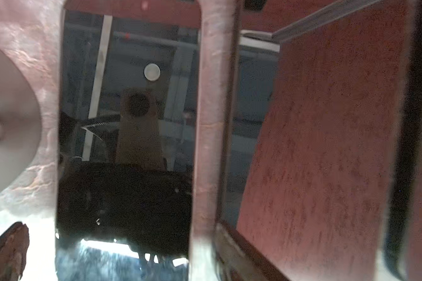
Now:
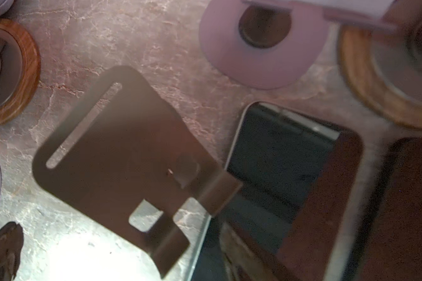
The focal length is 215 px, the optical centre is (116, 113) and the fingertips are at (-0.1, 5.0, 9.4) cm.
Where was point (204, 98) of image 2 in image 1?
[22, 17]
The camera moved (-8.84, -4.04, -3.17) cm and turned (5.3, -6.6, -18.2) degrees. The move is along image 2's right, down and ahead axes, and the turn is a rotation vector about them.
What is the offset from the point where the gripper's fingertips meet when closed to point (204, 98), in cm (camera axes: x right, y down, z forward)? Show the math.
In image 1: (22, 17)
Lens distortion: small
Without the rotation = (22, 17) rotated by (-5.3, 6.6, 18.2) degrees = (81, 24)
Disparity in x = 81 − 204 = -123 px
Pixels from centre = 81 − 116 = -35 px
Depth = (focal length × move right − pixels from centre × move ahead) / disparity = (215 × (-8.84) − (-35) × (-3.17)) / (-123) = (-1900.6 − 110.95) / (-123) = -2011.55 / (-123) = 16.4 cm
Right of the camera = (x − centre x) × depth / focal length = (204 − 116) × 16.4 / 215 = 6.7 cm
Down from the camera = (y − centre y) × depth / focal length = (98 − 113) × 16.4 / 215 = -1.1 cm
From the fingertips = (right, down, depth) − fingertips = (6.7, -1.1, 16.4) − (-0.1, 5.0, 9.4) = (6.8, -6.1, 7.0) cm
Between the fingers? no
